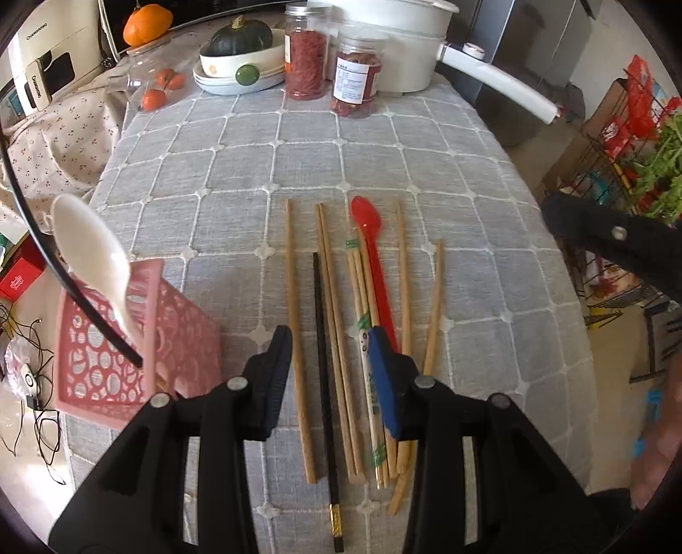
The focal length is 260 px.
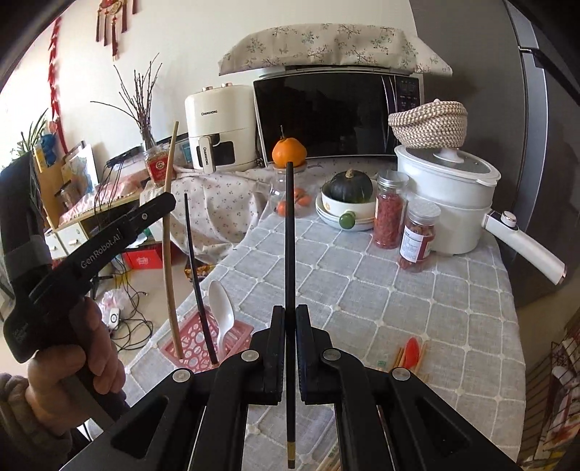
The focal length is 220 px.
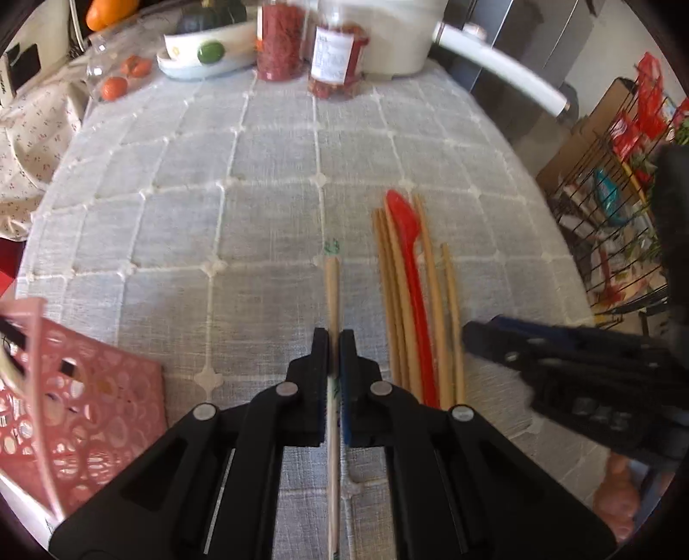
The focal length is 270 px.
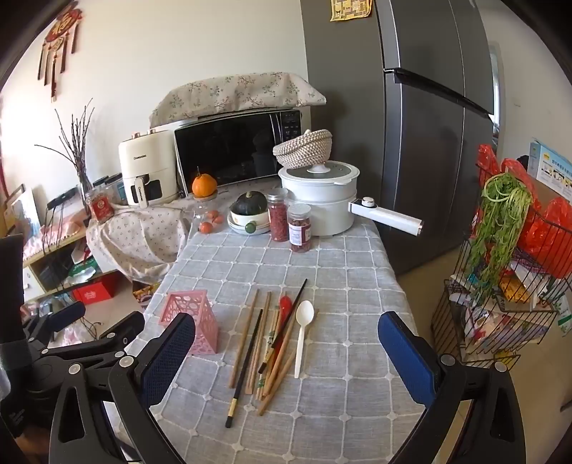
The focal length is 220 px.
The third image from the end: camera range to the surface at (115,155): 32 inches.
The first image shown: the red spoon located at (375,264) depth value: 8 inches.
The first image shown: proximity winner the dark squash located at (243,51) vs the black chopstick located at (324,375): The black chopstick.
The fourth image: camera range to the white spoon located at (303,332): 15 inches.
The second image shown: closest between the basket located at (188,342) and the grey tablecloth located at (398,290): The basket.
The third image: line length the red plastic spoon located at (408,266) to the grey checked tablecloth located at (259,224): 4 inches.
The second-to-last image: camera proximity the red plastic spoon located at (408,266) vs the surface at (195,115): The red plastic spoon located at (408,266).
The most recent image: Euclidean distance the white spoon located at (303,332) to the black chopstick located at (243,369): 5 inches.
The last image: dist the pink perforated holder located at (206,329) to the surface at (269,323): 5 inches.
